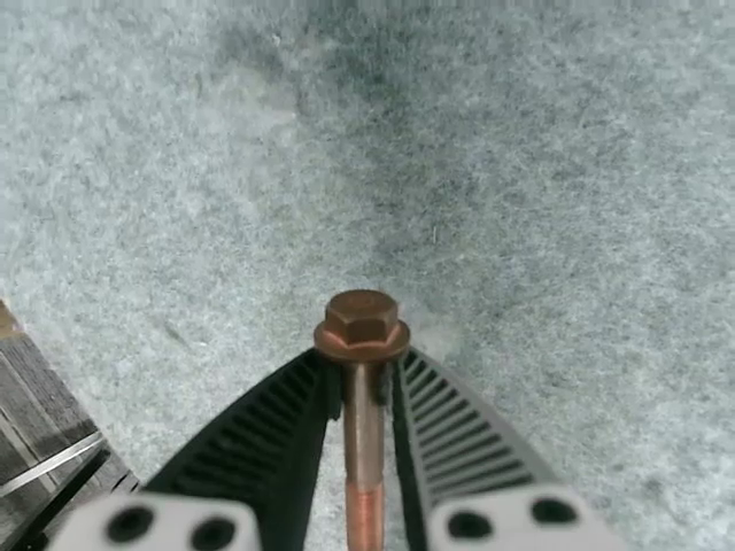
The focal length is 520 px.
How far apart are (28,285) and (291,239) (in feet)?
0.352

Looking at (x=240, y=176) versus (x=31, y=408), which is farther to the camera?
(x=31, y=408)

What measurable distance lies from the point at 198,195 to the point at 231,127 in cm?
2.8

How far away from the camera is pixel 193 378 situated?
0.209 meters

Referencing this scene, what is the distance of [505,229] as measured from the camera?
18.7cm

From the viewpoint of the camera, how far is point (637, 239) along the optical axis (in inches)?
7.20

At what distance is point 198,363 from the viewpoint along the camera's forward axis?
0.208 meters

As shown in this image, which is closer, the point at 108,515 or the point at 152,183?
the point at 108,515

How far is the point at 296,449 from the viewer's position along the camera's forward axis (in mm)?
96

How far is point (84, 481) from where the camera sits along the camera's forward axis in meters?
1.047

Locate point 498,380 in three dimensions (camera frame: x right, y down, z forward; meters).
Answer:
(0.050, 0.040, 0.198)

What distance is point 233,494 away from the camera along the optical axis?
8.3 cm

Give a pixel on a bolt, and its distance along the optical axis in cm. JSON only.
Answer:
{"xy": [363, 344], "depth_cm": 11.9}

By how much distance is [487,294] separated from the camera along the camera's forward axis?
0.192 meters

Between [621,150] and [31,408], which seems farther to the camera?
[31,408]

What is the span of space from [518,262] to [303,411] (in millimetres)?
112

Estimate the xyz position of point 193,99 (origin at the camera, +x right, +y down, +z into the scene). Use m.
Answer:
(-0.062, -0.063, 0.187)

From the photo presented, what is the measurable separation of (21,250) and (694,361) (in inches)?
10.14
